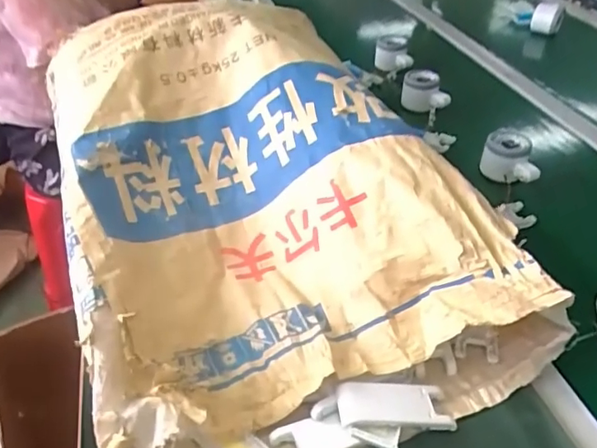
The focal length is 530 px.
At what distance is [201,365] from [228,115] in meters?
0.326

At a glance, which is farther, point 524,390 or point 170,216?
point 170,216

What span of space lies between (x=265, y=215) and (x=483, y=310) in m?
0.248

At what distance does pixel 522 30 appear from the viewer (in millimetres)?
1295

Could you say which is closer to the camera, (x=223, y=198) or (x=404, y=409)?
(x=404, y=409)

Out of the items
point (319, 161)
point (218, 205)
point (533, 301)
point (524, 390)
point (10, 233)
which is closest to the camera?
point (533, 301)

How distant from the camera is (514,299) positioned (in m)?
0.454

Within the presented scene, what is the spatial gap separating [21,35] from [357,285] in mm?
887

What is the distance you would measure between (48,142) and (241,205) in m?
0.737

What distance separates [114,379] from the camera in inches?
16.26

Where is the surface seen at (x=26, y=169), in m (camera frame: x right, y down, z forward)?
(-0.649, -0.130, 1.245)

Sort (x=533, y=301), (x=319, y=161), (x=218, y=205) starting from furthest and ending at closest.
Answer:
1. (x=218, y=205)
2. (x=319, y=161)
3. (x=533, y=301)

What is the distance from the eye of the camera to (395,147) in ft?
1.793

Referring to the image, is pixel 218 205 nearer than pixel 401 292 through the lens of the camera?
No

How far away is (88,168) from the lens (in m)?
0.575

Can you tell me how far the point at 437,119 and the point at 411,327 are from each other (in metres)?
0.514

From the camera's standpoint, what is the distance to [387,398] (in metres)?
0.470

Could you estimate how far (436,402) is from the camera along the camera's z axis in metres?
0.492

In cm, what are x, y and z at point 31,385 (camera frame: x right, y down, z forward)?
(-48.5, 29.4, 94.0)

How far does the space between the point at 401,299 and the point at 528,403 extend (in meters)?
0.141

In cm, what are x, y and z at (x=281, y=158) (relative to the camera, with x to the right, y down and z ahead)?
(-1.9, -7.3, 60.1)

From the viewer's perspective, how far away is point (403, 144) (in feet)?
1.806

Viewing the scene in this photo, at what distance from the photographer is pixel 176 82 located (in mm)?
686
